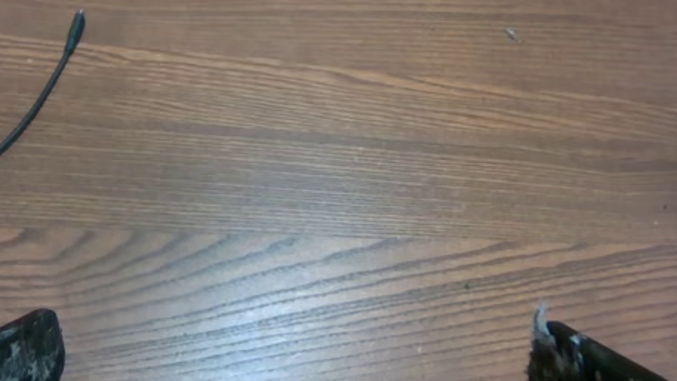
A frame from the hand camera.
In terms of distance to the camera, which is greater: point (274,37) or point (378,340)? Answer in JSON. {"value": "point (274,37)"}
Is point (108,298) less than 10 centimeters from the camera? Answer in JSON. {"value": false}
Depth estimate for point (208,98), please. Give it in centimeters. Round it. Answer in JSON. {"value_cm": 38}
Depth comparison between point (132,0) and point (191,350): which is farther? Answer in JSON. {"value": "point (132,0)"}
I want to know how far point (255,266) is from the camera. Give it in centimeters. Round it. Answer in JSON. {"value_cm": 34}
